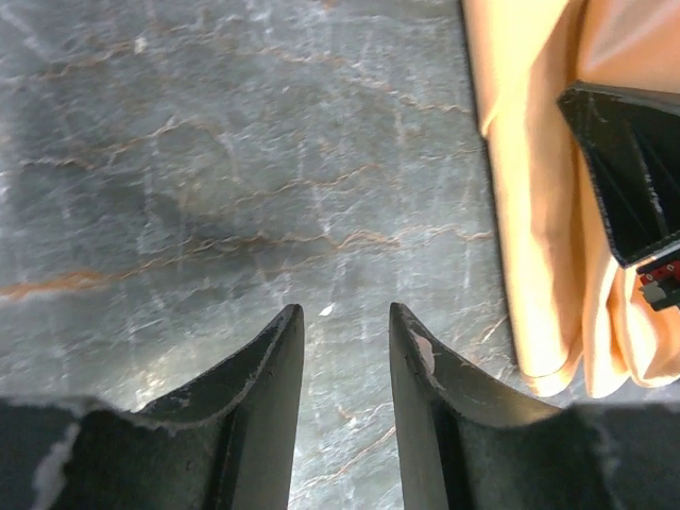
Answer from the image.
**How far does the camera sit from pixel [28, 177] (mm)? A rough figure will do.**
about 114 millimetres

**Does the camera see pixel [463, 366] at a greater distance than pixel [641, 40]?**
no

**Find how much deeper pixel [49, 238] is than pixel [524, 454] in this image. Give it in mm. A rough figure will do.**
about 77 millimetres

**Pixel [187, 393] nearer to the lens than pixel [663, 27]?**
yes

